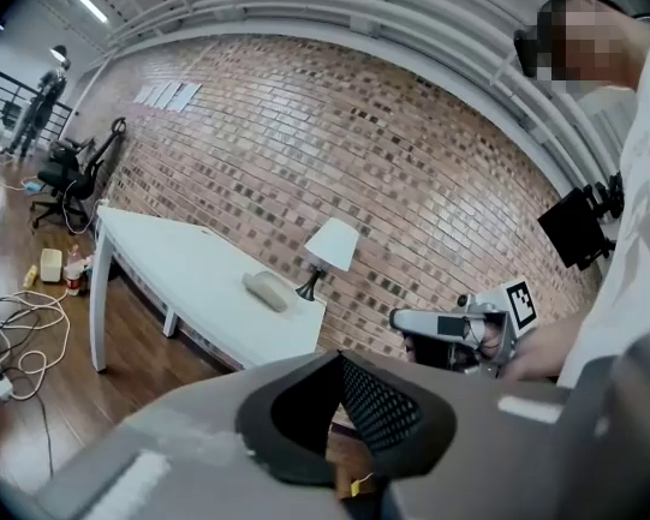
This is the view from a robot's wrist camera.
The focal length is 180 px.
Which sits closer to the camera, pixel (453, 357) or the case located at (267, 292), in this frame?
Pixel (453, 357).
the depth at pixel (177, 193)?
Approx. 36.8 inches.
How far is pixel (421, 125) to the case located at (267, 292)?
Approx. 47.2 inches.
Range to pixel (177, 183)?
Approx. 36.7 inches.
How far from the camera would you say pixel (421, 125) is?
Approx. 33.0 inches.
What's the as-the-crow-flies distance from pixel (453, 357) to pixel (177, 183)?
Approx. 57.9 inches.
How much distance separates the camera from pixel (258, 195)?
Approx. 35.6 inches.
